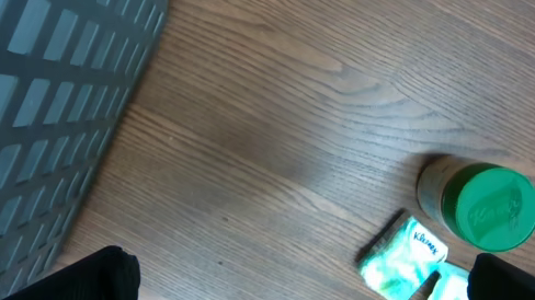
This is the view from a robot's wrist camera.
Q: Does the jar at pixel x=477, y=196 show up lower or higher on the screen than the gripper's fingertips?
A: The jar at pixel x=477, y=196 is higher in the picture.
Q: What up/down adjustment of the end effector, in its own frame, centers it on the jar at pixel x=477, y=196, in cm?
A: Shift 8.0 cm down.
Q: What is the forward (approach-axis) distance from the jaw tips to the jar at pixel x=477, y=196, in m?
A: 0.149 m or so.
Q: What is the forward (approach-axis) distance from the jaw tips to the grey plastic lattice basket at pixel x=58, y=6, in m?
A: 0.102 m or so.
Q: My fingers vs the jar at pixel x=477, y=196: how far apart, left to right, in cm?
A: It's 13.3 cm right.
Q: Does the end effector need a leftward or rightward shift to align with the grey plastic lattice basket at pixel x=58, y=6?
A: left
